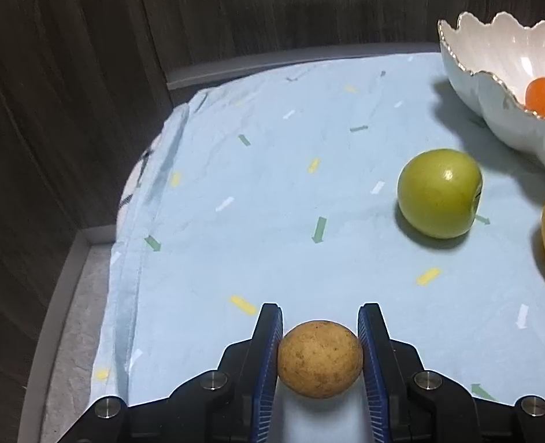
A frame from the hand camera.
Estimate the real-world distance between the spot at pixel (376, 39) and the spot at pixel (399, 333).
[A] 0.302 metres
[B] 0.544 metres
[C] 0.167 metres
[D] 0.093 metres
[B]
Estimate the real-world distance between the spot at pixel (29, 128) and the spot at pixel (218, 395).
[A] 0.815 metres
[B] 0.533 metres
[A]
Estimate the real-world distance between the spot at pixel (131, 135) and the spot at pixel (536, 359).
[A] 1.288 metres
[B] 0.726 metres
[B]
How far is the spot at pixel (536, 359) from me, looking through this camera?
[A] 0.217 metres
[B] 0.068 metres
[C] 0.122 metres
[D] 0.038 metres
[C]
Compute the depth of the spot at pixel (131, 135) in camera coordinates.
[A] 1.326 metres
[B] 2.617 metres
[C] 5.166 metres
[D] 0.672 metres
[D]
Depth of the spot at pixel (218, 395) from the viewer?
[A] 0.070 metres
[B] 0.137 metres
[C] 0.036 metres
[A]
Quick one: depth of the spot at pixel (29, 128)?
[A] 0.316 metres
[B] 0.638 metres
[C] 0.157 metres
[B]
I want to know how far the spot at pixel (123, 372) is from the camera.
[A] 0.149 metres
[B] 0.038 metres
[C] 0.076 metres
[A]
